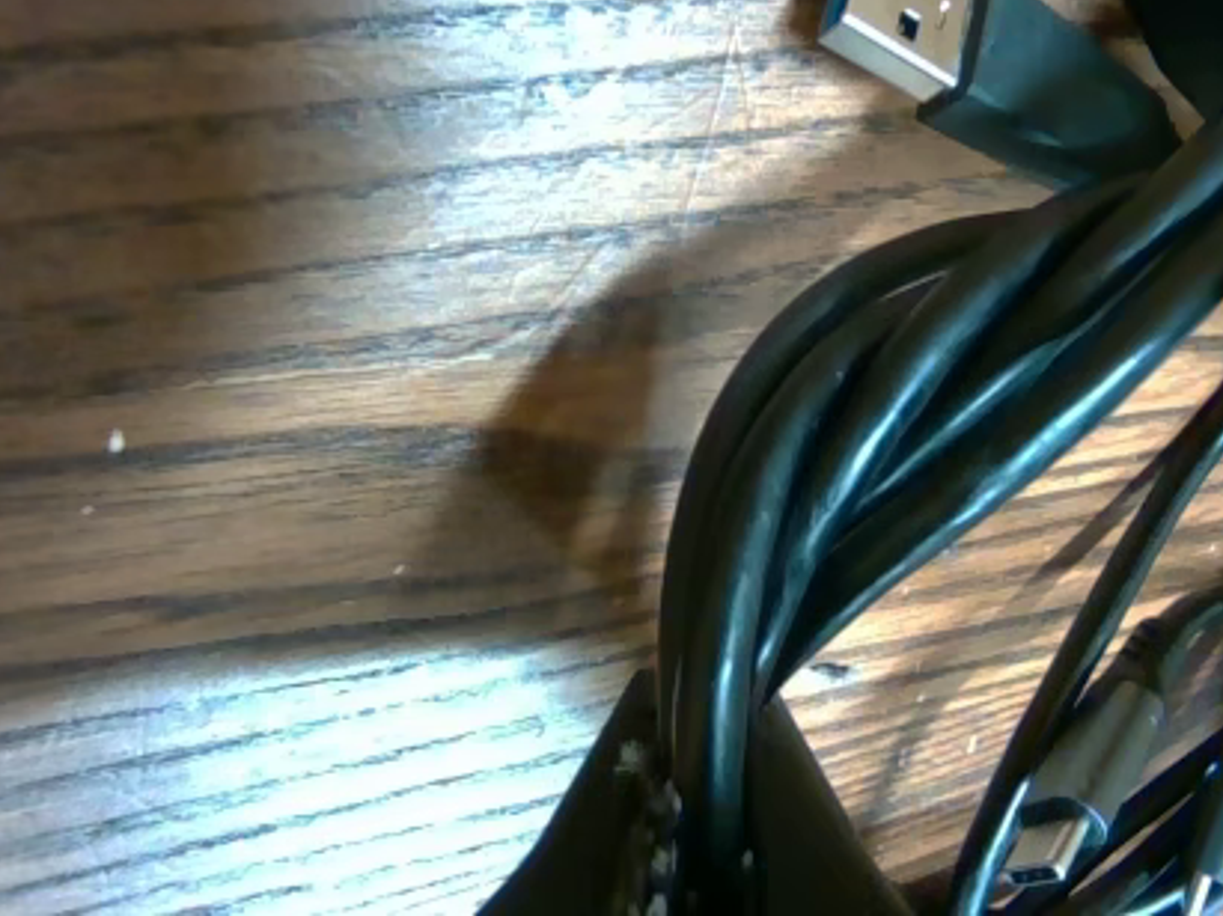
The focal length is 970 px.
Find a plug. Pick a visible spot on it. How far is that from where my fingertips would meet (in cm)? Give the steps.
Where the fingertips would meet: at (713, 725), depth ≈ 9.5 cm
Plug: at (1022, 87), depth ≈ 9.4 cm
Ahead = object depth - fingertip depth = 9.4 - 9.5 = -0.1 cm
Right of the fingertips ≈ 3.0 cm
Down from the fingertips ≈ -6.2 cm
Distance = √(ahead² + right² + down²) = √((-0.1)² + 3.0² + (-6.2)²) = 6.9 cm
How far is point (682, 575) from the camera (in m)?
0.082
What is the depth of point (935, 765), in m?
0.138
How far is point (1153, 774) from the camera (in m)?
0.158
